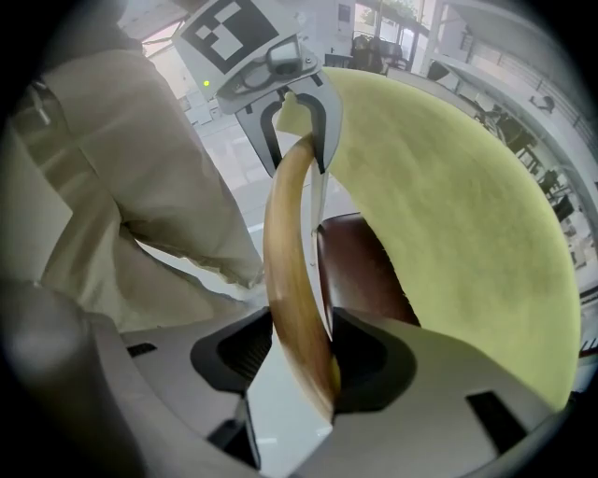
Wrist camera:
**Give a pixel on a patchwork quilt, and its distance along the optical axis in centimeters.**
I can't spot any patchwork quilt.

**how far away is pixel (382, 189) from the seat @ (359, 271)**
That's roughly 13.1 cm.

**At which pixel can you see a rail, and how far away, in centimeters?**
(285, 232), 10.0 cm

